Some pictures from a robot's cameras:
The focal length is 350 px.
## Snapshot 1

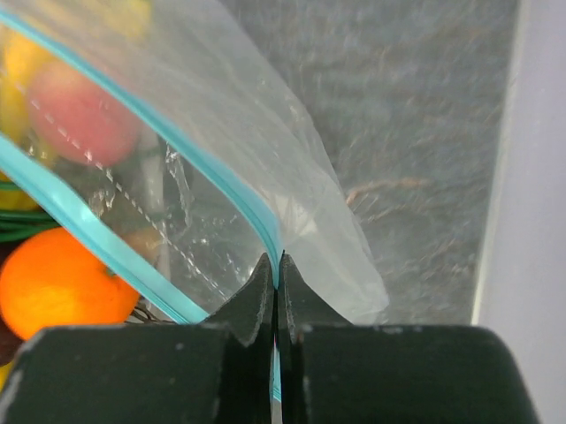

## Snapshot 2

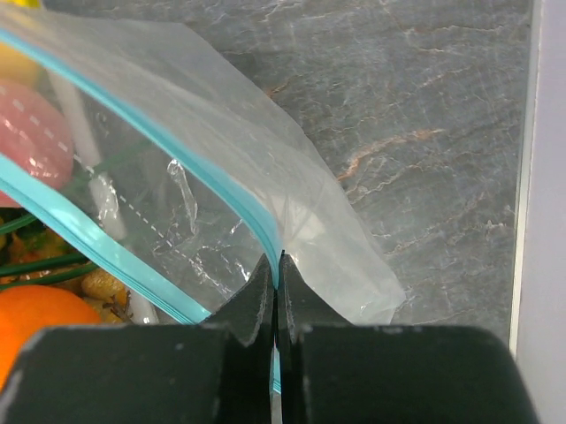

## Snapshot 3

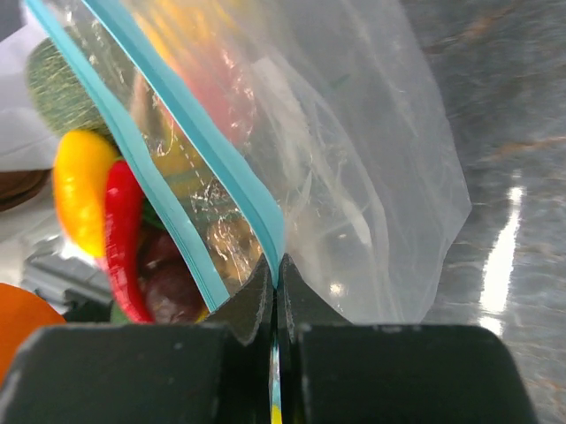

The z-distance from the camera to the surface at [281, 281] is eleven centimetres.
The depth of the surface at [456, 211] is thirty-one centimetres.
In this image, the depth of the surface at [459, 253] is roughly thirty-one centimetres.
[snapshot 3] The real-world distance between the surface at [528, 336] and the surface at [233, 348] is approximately thirty-five centimetres.
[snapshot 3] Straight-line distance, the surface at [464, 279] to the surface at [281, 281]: twenty-seven centimetres.
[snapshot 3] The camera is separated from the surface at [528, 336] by thirty centimetres.
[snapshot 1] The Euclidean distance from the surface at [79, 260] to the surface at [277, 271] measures fourteen centimetres.
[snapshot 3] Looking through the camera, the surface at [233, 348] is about four centimetres away.
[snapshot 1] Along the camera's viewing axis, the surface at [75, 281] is nineteen centimetres out.
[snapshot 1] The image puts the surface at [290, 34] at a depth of forty-one centimetres.
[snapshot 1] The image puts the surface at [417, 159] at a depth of forty-three centimetres.
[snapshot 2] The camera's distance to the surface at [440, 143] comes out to thirty-six centimetres.
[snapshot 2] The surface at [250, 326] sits seven centimetres from the camera.
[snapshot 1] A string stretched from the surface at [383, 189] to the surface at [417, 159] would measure six centimetres.
